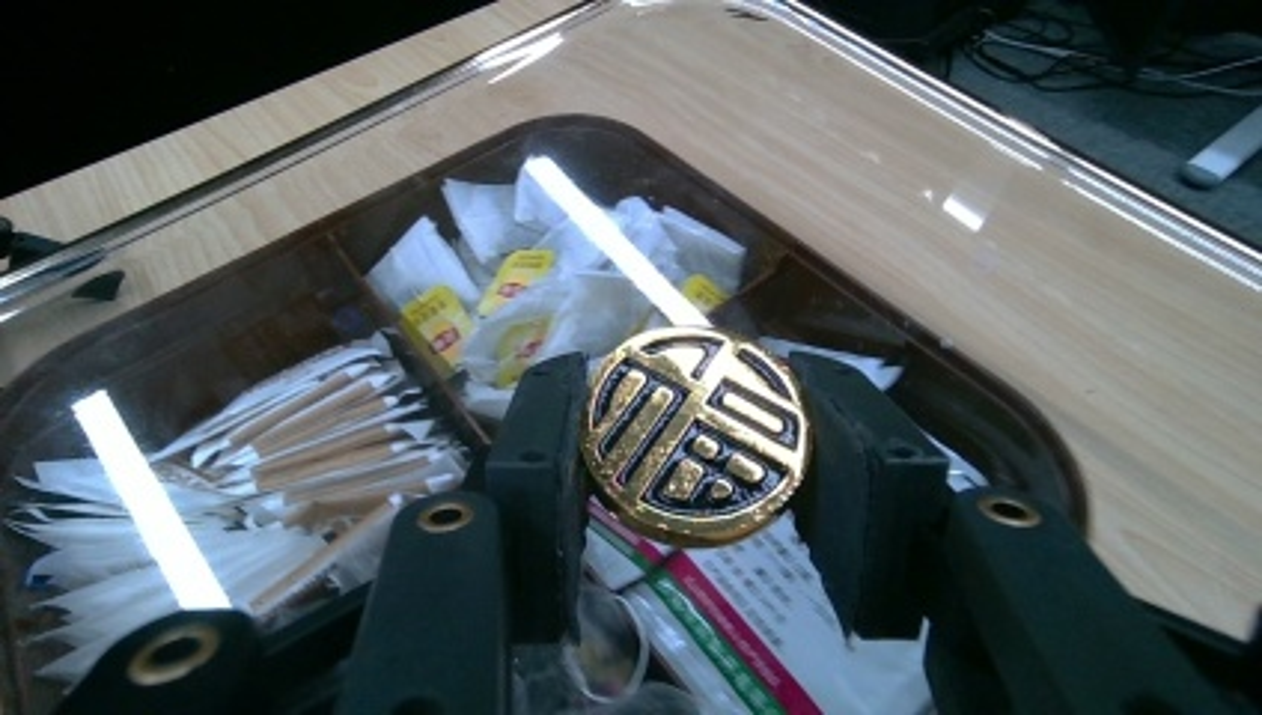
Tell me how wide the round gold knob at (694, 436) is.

~3.1 centimetres

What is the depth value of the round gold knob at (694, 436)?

~9.0 centimetres

